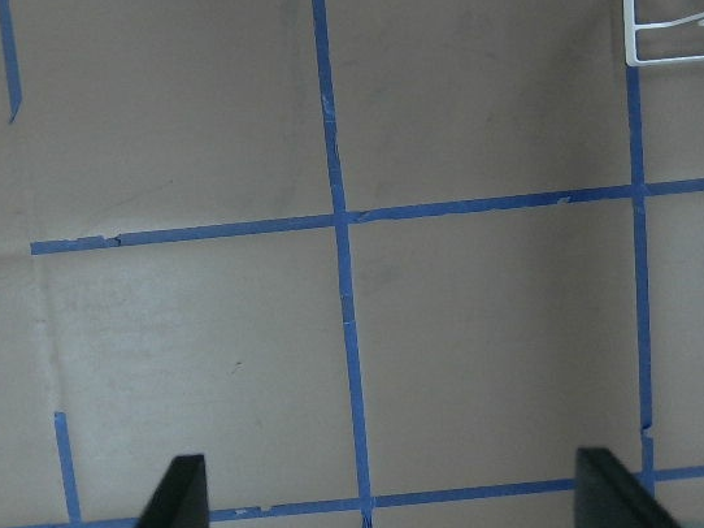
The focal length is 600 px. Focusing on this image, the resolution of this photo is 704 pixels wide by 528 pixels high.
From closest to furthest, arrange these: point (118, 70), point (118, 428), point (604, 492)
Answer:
point (604, 492) → point (118, 70) → point (118, 428)

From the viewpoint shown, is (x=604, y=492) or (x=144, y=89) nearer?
(x=604, y=492)

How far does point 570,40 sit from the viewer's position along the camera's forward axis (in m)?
0.464

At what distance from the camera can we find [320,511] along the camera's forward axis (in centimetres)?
51.5

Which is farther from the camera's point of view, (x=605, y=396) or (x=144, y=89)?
(x=605, y=396)

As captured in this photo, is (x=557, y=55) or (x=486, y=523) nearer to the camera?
(x=557, y=55)

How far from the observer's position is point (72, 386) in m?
0.496

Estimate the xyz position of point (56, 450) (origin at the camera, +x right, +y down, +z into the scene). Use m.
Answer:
(-0.246, 0.155, 0.503)

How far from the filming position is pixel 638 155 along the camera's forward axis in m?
0.477

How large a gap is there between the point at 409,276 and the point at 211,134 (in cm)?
19.3

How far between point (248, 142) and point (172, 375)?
0.199 m

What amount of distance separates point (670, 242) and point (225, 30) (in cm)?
38.9

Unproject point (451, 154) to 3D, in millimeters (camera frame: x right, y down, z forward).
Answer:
(78, -86, 475)

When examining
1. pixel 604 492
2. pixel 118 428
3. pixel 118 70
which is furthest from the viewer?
pixel 118 428

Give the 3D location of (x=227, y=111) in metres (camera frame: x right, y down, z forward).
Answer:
(-0.097, -0.119, 0.467)

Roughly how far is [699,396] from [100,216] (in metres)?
0.509

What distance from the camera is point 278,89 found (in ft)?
1.528

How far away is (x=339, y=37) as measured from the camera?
46.1 cm

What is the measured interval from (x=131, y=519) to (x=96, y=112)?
0.337 metres

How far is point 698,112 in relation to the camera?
0.473 meters

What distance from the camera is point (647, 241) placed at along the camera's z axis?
1.596 ft

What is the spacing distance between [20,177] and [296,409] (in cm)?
28.9

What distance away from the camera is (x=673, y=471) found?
51.3 centimetres
